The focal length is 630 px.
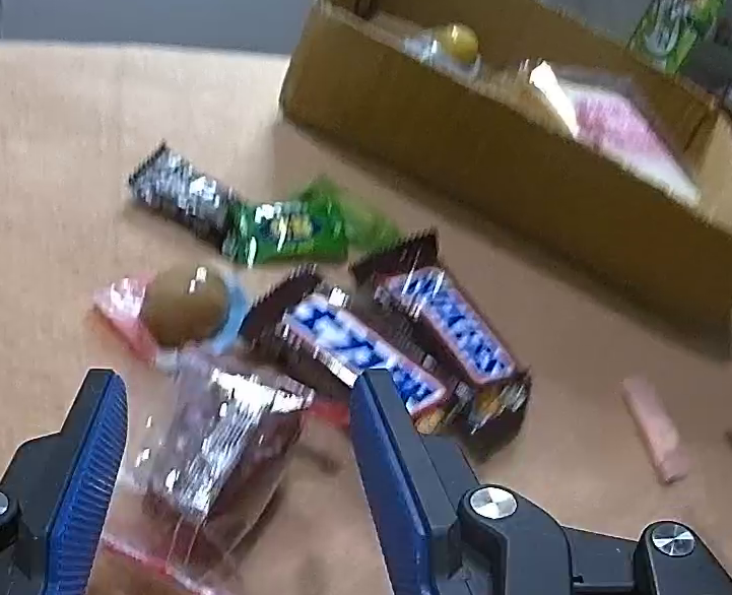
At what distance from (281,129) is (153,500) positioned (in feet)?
0.623

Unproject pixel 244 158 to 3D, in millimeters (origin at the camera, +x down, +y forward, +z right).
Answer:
(-59, 257, -51)

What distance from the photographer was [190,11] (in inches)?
26.06

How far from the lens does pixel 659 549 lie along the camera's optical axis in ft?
0.253

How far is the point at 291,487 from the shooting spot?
17.8cm

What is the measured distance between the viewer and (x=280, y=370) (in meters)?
0.198

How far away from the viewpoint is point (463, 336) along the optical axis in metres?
0.217

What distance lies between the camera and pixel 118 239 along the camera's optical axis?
0.677 feet

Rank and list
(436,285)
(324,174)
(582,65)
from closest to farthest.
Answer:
(436,285) → (324,174) → (582,65)

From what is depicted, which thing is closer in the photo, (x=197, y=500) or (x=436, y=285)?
(x=197, y=500)

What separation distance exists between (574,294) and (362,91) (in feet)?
0.446

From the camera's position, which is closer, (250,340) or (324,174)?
(250,340)

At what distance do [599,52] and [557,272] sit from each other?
7.03 inches

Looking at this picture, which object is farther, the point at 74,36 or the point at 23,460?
the point at 74,36

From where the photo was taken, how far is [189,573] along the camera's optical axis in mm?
137

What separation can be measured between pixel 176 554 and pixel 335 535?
51 millimetres

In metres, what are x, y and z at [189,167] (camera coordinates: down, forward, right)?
(-0.050, 0.229, -0.067)

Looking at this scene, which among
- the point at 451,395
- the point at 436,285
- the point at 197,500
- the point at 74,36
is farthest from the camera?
the point at 74,36

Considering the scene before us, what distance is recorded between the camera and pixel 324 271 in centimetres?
23.4

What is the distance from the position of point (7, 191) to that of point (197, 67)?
126mm

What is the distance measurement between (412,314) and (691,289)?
0.161 meters

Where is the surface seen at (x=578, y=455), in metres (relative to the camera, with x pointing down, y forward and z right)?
(0.061, 0.227, 0.083)

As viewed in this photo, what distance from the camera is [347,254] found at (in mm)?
242
